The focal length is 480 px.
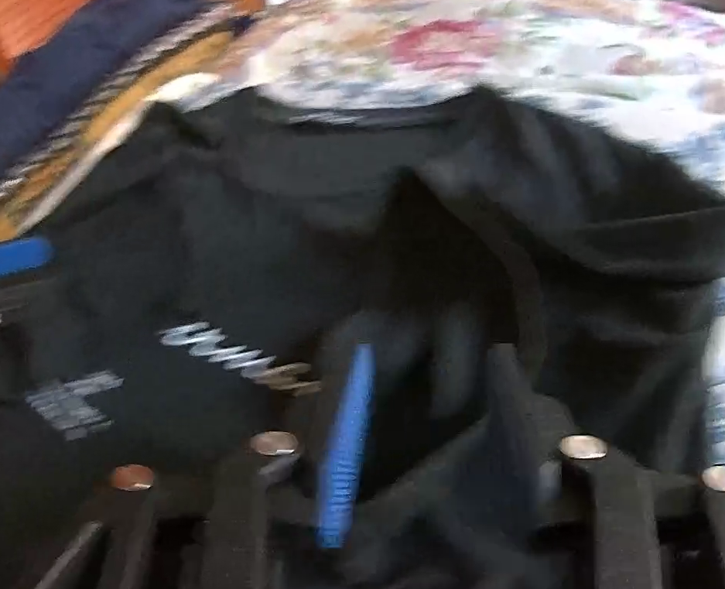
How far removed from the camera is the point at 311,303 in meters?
0.218

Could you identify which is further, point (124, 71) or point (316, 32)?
point (316, 32)

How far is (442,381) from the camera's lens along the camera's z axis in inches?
6.76

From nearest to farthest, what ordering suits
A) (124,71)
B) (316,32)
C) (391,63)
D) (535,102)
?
(535,102)
(124,71)
(391,63)
(316,32)

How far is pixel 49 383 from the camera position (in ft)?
0.732

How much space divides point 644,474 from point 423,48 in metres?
1.051

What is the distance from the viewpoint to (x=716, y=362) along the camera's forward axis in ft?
0.489

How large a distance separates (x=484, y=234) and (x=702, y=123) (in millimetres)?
178

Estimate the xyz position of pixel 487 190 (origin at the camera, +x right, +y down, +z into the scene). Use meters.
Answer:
(0.063, -0.053, 0.232)

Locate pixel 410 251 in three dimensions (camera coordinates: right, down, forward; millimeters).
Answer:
(21, -19, 205)

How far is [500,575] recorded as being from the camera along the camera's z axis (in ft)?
0.413

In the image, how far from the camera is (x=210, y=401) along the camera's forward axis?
199 millimetres

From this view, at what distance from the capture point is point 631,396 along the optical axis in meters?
0.142

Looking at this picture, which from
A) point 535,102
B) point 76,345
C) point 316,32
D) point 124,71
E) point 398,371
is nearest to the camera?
point 398,371

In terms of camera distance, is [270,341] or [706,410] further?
[270,341]

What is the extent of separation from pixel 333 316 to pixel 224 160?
0.521 feet

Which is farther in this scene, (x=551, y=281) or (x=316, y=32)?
(x=316, y=32)

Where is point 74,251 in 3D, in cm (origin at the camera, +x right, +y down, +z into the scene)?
(-19.9, -2.3, 28.4)

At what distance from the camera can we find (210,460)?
0.181 metres

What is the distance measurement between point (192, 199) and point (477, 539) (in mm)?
251

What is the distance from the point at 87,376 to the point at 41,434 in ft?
0.146

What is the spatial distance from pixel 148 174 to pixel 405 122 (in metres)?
0.182

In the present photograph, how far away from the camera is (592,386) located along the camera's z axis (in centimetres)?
15.1
